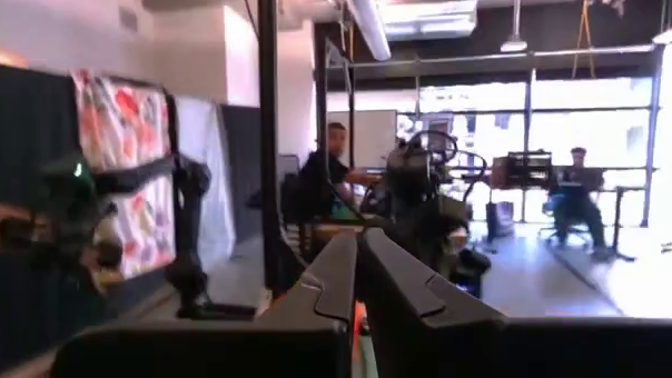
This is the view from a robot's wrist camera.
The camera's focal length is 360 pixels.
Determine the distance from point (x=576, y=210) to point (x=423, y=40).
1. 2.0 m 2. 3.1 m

1.

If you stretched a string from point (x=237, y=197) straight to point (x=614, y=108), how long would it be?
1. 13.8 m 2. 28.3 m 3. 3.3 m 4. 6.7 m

3.

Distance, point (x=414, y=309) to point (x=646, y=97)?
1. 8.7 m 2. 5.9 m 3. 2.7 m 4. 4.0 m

4.

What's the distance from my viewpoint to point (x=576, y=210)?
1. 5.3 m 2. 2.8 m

2.

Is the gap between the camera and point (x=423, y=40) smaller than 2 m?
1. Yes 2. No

2.

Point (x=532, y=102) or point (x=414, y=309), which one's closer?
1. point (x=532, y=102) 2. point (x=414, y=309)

2.

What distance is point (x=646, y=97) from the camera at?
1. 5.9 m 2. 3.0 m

2.

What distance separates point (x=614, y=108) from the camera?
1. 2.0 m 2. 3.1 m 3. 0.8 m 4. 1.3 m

2.

